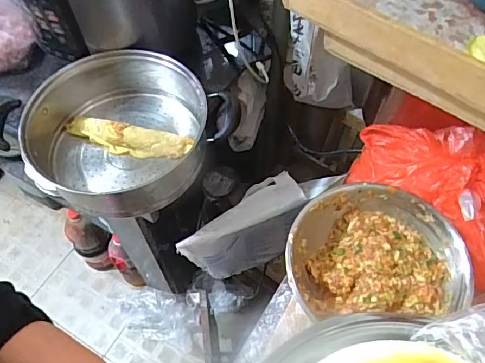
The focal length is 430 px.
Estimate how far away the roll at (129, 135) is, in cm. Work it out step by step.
Endpoints: (64, 126), (190, 150)
True size ≈ 19.8 cm
Size in pixels = √((190 − 64)² + (150 − 126)²) = 128 px
Distance = focal length × true size / size in pixels = 430 × 19.8 / 128 = 66.5 cm
